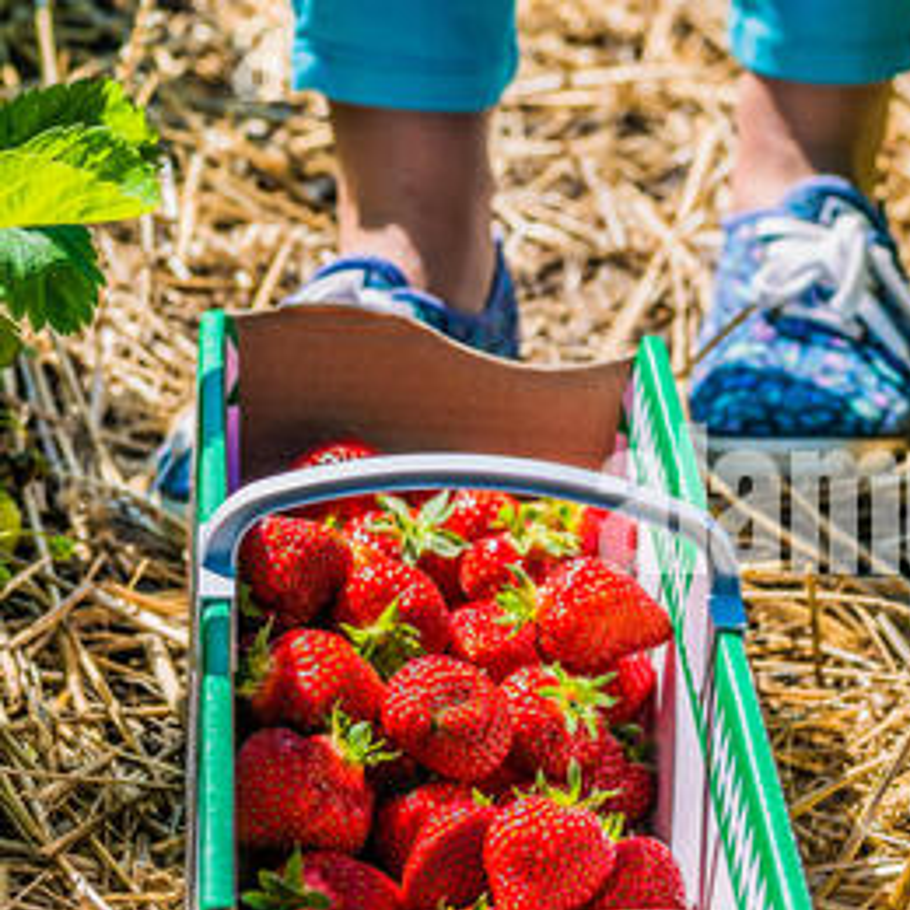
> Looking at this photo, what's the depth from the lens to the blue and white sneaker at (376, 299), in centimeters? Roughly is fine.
117 centimeters.
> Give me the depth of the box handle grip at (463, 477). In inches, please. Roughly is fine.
36 inches.
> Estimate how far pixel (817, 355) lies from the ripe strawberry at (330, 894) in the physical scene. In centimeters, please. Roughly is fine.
45 centimeters.
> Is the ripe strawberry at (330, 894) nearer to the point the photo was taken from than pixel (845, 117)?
Yes.
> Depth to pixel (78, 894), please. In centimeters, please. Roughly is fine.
97 centimeters.
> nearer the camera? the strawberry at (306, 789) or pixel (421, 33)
The strawberry at (306, 789).
